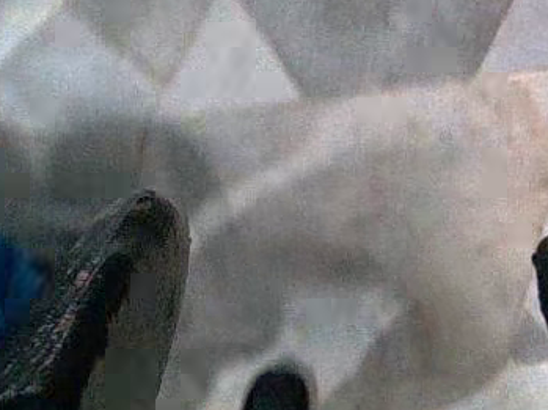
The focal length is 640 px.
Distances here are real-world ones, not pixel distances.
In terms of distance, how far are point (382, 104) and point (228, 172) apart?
0.184m

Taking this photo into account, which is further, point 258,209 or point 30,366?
point 258,209

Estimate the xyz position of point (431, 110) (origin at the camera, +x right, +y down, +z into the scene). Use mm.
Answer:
(172, -103, 693)

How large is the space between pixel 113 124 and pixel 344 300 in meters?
0.320

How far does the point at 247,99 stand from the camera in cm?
71.2

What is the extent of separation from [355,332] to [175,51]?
1.217 ft

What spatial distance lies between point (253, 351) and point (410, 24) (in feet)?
1.313

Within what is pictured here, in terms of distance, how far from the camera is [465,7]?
0.710 meters

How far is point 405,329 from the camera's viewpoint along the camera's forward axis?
0.671 metres

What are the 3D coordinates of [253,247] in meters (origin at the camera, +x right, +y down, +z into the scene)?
(-0.021, 0.046, 0.686)

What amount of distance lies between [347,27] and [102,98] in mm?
286

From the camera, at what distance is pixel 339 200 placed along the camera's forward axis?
2.252 feet

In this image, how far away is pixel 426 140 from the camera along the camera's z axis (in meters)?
0.688

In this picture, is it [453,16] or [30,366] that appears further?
[453,16]

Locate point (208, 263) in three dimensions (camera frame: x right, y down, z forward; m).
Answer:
(-0.070, 0.063, 0.691)

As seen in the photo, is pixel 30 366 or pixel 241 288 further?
pixel 241 288

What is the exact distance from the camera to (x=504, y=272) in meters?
0.663

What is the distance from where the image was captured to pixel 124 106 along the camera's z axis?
2.371ft

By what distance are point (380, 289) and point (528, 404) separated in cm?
19.3

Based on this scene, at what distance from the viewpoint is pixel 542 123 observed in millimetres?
683

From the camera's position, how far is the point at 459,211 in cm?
67.4
